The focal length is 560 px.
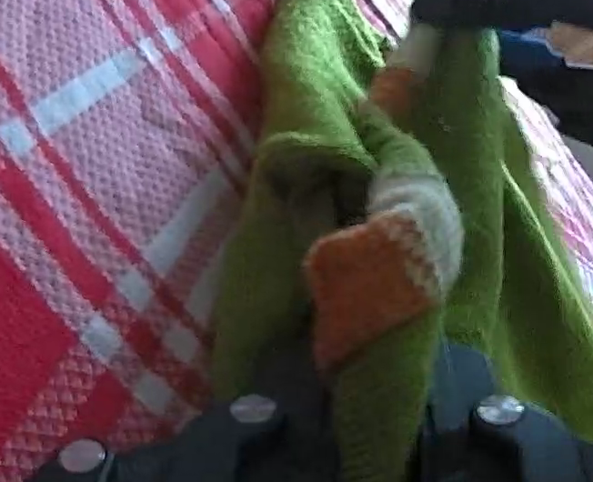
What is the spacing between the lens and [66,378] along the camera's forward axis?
0.087 meters

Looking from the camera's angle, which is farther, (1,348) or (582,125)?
(582,125)

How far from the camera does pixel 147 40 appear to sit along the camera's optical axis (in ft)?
0.472

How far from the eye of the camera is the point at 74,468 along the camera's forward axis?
7.2 centimetres

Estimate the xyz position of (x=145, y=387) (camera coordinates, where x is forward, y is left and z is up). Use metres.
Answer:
(0.099, 0.028, -0.028)

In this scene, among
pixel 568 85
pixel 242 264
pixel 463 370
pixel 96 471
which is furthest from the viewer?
pixel 568 85

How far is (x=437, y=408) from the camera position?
0.087 meters

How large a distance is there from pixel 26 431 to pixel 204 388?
0.040m

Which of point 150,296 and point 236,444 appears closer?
point 236,444

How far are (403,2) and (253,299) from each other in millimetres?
484

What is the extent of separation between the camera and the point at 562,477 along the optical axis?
0.216 feet

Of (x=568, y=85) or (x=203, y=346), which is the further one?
(x=568, y=85)

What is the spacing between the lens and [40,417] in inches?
3.15

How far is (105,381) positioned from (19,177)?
0.133 ft

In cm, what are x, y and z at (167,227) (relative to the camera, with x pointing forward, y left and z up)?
(12.1, 2.9, 0.2)

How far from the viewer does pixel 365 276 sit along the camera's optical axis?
3.32 inches

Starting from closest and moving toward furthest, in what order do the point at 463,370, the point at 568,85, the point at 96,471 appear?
the point at 96,471 < the point at 463,370 < the point at 568,85

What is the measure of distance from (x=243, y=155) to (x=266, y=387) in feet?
0.266

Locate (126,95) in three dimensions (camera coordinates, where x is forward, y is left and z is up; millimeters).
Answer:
(129, 42, 34)

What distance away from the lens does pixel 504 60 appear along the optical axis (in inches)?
8.08

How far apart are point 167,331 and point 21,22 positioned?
76 millimetres

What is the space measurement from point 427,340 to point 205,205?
70mm

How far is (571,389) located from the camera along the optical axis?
0.174 metres
